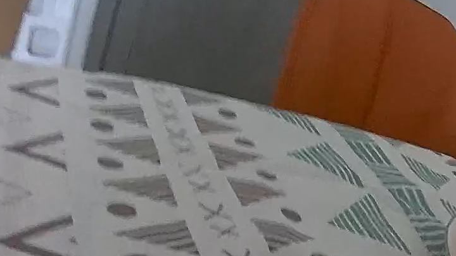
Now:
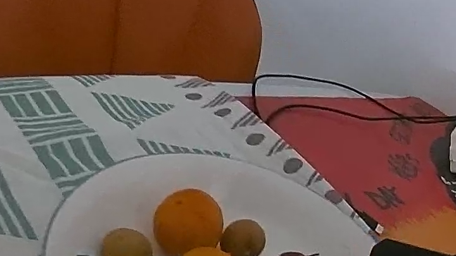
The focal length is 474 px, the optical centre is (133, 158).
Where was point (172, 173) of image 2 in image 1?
out of view
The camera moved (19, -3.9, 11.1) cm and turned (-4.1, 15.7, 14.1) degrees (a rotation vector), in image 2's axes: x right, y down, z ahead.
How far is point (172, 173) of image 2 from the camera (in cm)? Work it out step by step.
In image 1: out of view, so can't triangulate
Depth by eye ≈ 29.4 cm
